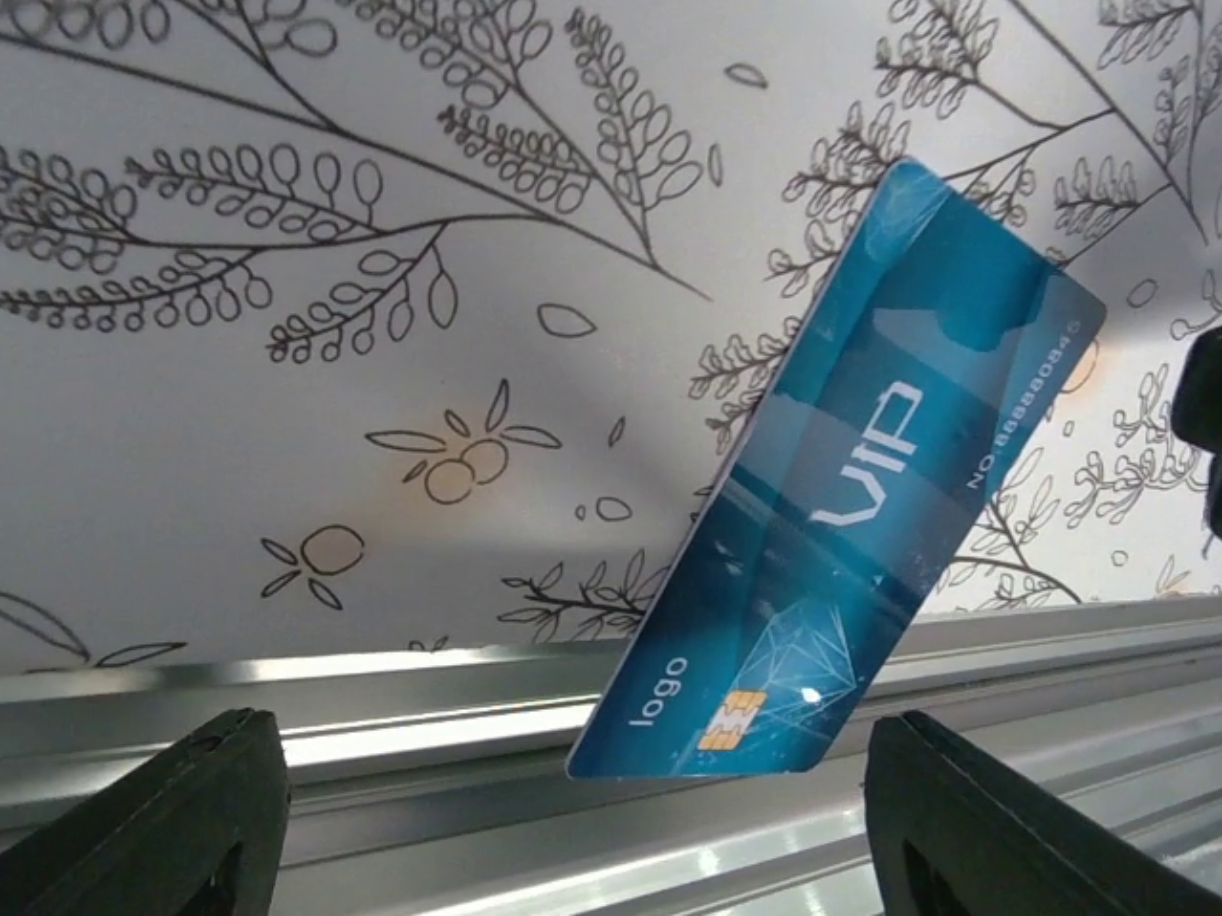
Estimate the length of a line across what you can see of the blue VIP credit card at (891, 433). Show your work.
True size ≈ 8.6 cm
Endpoints: (707, 775), (1003, 228)
Size in pixels = √((1003 - 707)² + (775 - 228)²) = 622 px
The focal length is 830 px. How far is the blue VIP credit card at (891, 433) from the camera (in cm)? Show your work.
Depth = focal length · true size / size in pixels = 830 · 8.6 / 622 = 11.5 cm
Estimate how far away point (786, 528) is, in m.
0.11
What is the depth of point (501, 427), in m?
0.08
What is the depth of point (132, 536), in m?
0.07
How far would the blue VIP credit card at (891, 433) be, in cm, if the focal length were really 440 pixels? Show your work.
Depth = focal length · true size / size in pixels = 440 · 8.6 / 622 = 6.1 cm
